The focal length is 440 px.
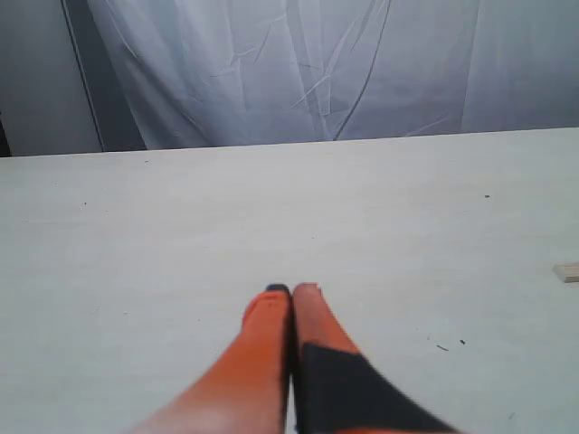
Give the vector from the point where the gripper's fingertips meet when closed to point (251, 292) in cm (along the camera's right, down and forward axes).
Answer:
(-3.4, 5.5, 28.4)

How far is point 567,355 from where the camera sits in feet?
1.084

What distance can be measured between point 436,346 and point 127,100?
779 millimetres

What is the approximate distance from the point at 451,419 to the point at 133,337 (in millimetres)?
244

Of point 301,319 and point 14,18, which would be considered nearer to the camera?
point 301,319

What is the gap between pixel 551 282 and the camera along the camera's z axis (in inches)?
15.77

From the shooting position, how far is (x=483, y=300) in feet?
1.258

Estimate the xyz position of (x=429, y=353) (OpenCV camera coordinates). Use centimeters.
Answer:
(10.6, 11.8, 33.8)

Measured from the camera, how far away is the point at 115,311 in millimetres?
391

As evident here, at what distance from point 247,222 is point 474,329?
25.6 centimetres

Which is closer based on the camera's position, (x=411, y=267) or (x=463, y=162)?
(x=411, y=267)

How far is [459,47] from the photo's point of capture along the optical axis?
764 millimetres

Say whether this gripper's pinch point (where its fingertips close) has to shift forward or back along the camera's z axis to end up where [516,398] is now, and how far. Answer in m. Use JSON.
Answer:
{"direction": "forward", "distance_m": 0.183}

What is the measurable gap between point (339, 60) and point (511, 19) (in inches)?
11.27

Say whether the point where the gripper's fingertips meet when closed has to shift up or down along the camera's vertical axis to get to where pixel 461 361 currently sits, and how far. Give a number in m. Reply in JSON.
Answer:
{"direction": "down", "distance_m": 0.089}

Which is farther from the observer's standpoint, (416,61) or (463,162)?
(416,61)

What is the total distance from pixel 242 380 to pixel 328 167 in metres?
0.556

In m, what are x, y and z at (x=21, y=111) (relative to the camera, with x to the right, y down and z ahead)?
(-0.478, -0.153, 0.807)

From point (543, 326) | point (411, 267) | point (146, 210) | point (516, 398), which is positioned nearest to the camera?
point (516, 398)

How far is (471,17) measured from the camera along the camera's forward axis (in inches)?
29.18

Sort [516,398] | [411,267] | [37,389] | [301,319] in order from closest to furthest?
[301,319] < [516,398] < [37,389] < [411,267]

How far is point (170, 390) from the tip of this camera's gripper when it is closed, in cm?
24.2

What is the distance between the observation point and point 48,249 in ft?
1.561

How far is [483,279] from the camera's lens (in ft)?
1.333

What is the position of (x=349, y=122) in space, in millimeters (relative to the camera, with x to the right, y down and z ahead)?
(115, -139, 831)

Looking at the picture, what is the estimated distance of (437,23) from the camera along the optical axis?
2.444 feet

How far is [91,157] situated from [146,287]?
1.118 feet
